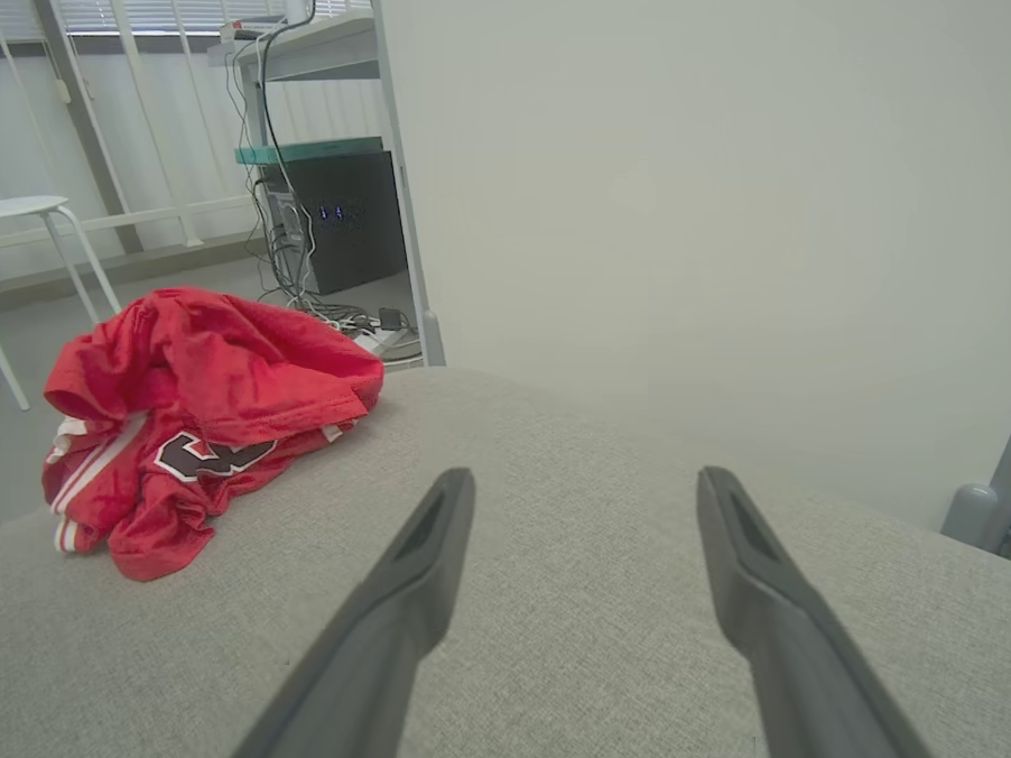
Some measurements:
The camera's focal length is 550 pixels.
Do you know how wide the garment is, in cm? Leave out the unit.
13.8
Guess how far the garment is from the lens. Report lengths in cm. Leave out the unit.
35.4
